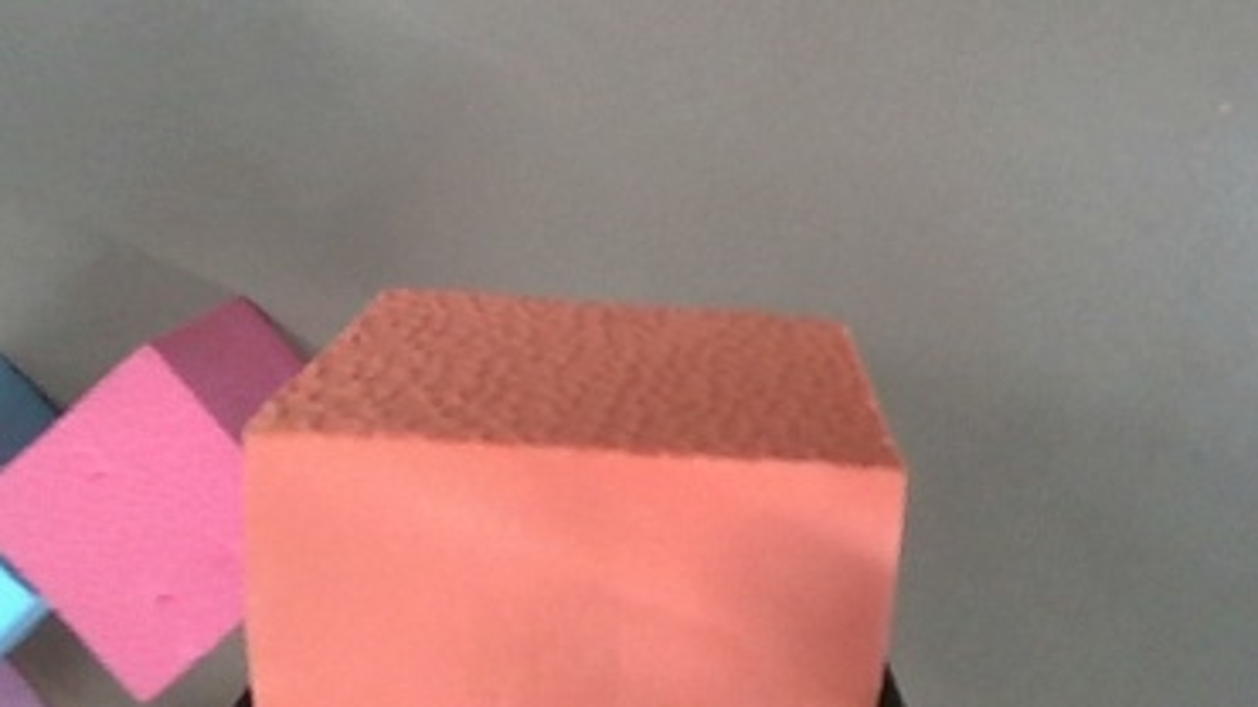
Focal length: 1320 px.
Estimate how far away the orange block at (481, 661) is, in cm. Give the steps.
Physical span ≈ 5.7 cm
Opposite edges: (253, 661), (882, 661)
Span in the image = 882 − 253 = 629 px
Depth = focal length × physical span / span in the image = 1320 × 5.7 / 629 = 12.0 cm
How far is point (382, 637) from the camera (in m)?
0.117
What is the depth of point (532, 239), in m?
0.335
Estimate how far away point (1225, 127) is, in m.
0.324
